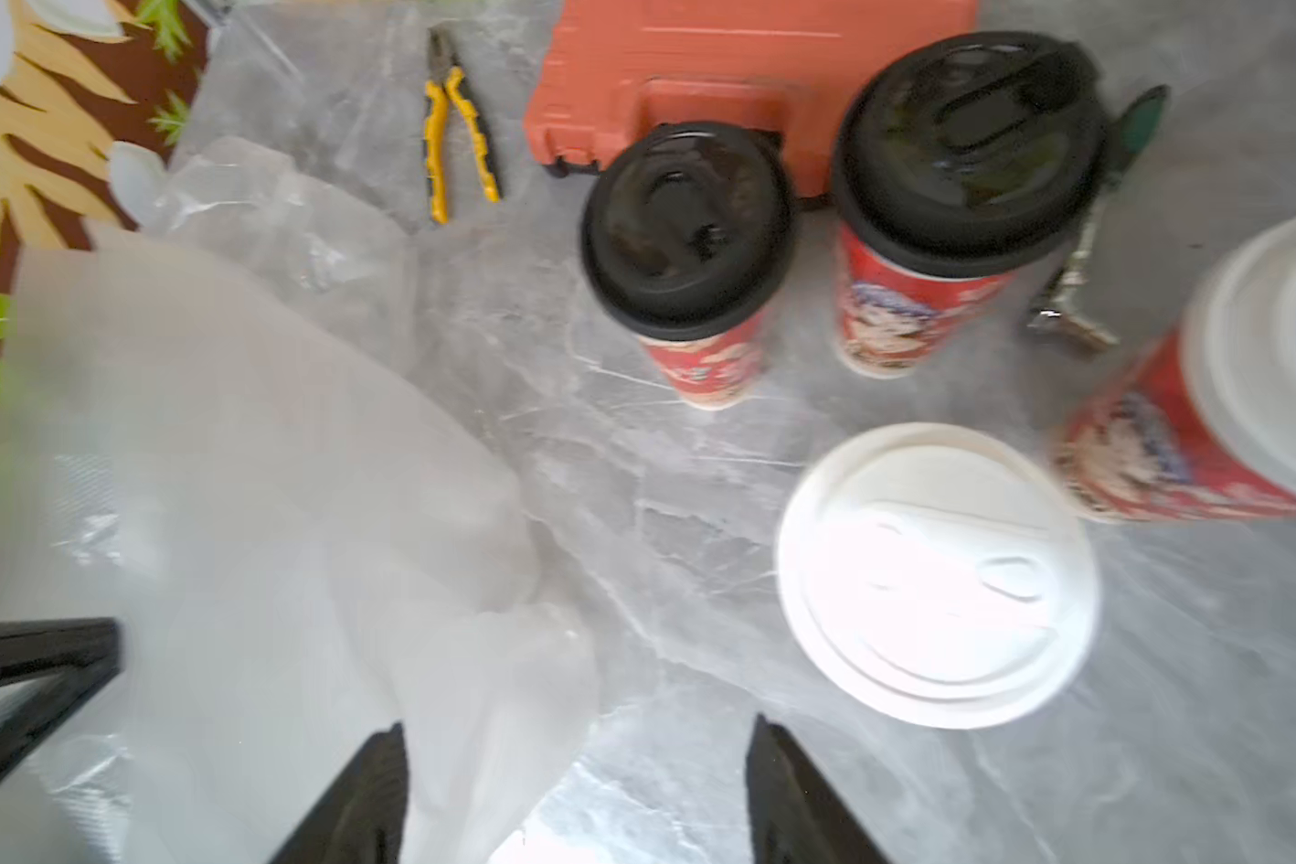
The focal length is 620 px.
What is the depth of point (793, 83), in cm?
37.5
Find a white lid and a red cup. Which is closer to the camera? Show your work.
White lid: pixel (934, 560), depth ≈ 18.8 cm
Red cup: pixel (1141, 460), depth ≈ 24.2 cm
Comparison: 18.8 < 24.2
Closer to the camera: white lid
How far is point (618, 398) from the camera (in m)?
0.422
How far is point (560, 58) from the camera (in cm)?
43.3
